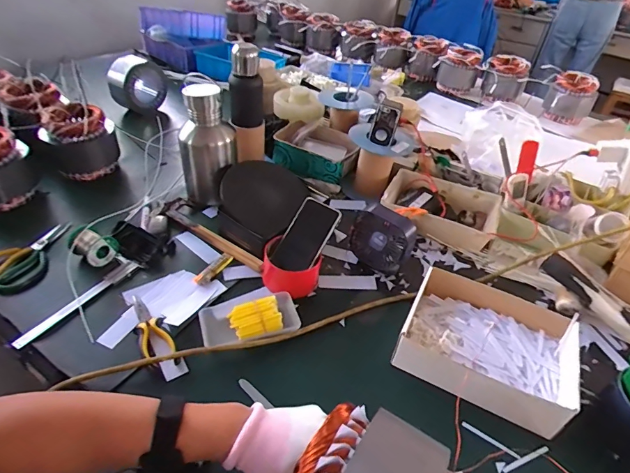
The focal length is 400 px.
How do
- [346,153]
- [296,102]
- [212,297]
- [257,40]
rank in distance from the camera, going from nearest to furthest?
[212,297] < [346,153] < [296,102] < [257,40]

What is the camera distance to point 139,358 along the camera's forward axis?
613mm

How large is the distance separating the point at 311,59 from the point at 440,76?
529mm

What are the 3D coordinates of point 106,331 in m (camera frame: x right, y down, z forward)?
(-0.332, 0.152, 0.644)

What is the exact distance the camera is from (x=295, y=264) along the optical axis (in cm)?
73.3

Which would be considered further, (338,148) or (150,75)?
(150,75)

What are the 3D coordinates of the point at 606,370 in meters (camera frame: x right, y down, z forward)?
(0.495, 0.228, 0.683)

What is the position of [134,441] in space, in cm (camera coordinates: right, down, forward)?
(-16.7, 19.0, 37.2)

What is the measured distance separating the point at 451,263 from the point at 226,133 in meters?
0.565

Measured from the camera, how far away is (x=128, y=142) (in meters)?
1.083

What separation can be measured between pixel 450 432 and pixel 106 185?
96.1cm

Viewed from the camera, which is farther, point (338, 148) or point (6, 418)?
point (338, 148)

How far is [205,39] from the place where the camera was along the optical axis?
5.274ft

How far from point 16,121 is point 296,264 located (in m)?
0.926

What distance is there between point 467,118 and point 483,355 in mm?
717

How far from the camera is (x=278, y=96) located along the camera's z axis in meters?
1.210

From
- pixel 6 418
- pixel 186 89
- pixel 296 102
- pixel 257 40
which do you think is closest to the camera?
pixel 6 418

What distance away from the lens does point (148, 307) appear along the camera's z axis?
2.300ft

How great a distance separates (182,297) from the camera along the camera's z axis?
2.353 feet

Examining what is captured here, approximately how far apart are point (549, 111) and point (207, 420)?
159.5 cm

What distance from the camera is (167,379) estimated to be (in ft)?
1.962

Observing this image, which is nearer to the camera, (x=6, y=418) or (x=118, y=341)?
(x=6, y=418)

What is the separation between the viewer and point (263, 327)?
25.88 inches
